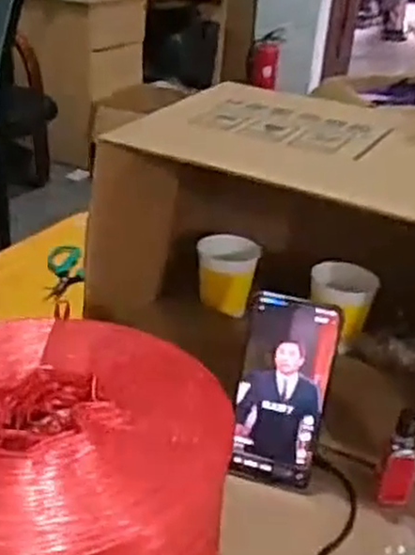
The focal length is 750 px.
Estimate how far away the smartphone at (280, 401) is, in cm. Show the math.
Edge pixels: (302, 298), (262, 478)
Physical span parallel to the image plane ≈ 15.7 cm
Span in pixels = √((302 - 262)² + (478 - 298)²) = 184 px
Depth = focal length × physical span / span in pixels = 750 × 15.7 / 184 = 64.0 cm
